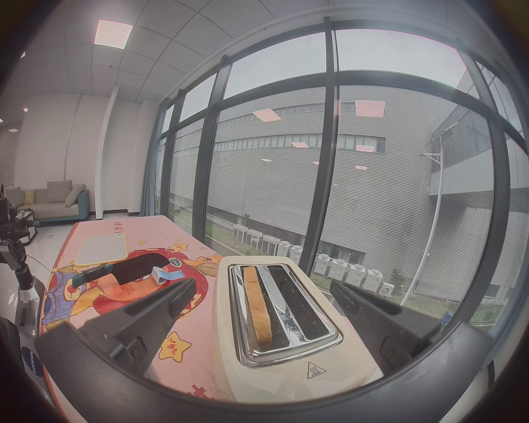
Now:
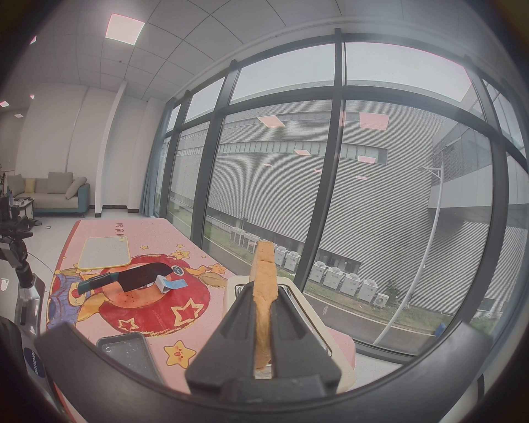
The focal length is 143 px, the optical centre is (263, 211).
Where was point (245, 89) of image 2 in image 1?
[238, 86]
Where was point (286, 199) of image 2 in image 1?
[285, 193]
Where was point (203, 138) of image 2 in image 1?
[199, 137]
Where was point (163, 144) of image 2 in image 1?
[159, 146]
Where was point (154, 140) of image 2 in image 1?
[150, 142]
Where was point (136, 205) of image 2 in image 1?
[136, 208]
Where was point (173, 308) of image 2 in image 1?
hidden
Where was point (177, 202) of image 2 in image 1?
[177, 203]
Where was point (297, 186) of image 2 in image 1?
[296, 179]
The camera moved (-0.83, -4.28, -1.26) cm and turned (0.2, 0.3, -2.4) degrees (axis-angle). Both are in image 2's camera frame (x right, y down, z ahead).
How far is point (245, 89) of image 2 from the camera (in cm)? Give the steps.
Same point in image 1: (238, 86)
Lens distortion: too large to triangulate
Estimated depth ≈ 150.4 cm
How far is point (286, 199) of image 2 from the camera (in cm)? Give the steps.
Same point in image 1: (285, 193)
Lens distortion: small
With the camera's turn undone = (285, 193) rotated by (-0.2, -0.3, 2.4) degrees = (285, 194)
Shift in y = 194 − 199 = -5 px, too small to triangulate
Estimated depth ≈ 122.8 cm
